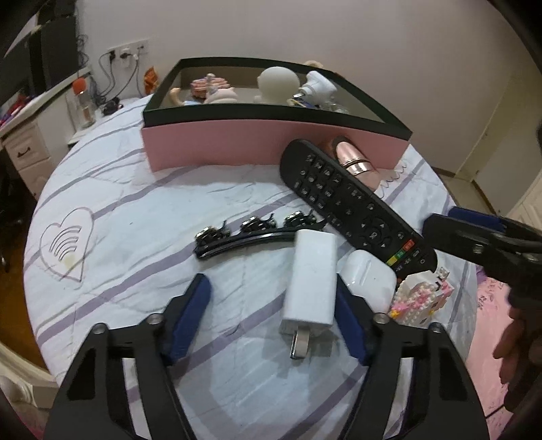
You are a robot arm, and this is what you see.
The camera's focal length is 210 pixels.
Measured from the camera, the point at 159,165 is 0.161m away.
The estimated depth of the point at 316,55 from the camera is 0.880m.
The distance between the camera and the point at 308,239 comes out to 0.108m.
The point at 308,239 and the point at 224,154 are 0.110m apart.
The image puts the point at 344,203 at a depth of 0.144m.
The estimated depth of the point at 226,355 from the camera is 0.093m.
